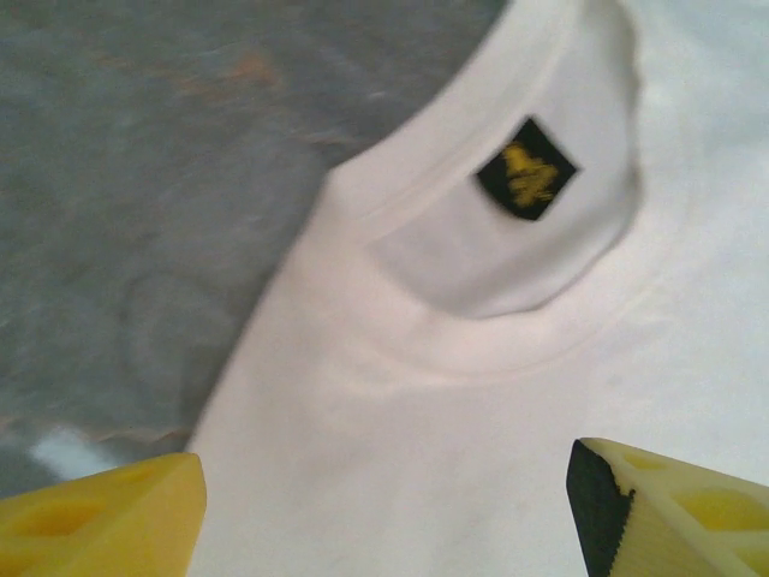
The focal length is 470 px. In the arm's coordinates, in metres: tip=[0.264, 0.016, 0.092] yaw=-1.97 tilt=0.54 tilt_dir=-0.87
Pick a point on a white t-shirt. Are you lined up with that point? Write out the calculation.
White t-shirt: pixel (397, 414)
Going straight down, the gripper lands at: (327, 390)
Offset right in the image ~ 0.027 m
Offset up in the image ~ -0.010 m
Image right, in the arm's axes = (cos(yaw), sin(yaw)) = (cos(-1.97), sin(-1.97)) = (-0.389, -0.921)
Image up, in the arm's axes = (-sin(yaw), cos(yaw)) = (0.921, -0.389)
Move = offset right * image right + offset up * image up = 0.027 * (-0.389, -0.921) + (-0.010) * (0.921, -0.389) = (-0.020, -0.021) m
Target = tip + move = (0.264, 0.016) + (-0.020, -0.021) = (0.244, -0.005) m
Length of the move = sqrt((-0.020)**2 + (-0.021)**2) = 0.029 m
Lined up (within 0.02 m)? 0.029 >= 0.02, so no
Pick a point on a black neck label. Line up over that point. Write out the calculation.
Black neck label: pixel (530, 171)
Going straight down, the gripper lands at: (327, 390)
Offset right in the image ~ 0.086 m
Offset up in the image ~ 0.085 m
Image right, in the arm's axes = (cos(yaw), sin(yaw)) = (cos(-1.97), sin(-1.97)) = (-0.389, -0.921)
Image up, in the arm's axes = (-sin(yaw), cos(yaw)) = (0.921, -0.389)
Move = offset right * image right + offset up * image up = 0.086 * (-0.389, -0.921) + 0.085 * (0.921, -0.389) = (0.045, -0.112) m
Target = tip + move = (0.264, 0.016) + (0.045, -0.112) = (0.309, -0.096) m
Length of the move = sqrt(0.045**2 + (-0.112)**2) = 0.121 m
Lined up to begin with (within 0.02 m)? 0.121 >= 0.02, so no
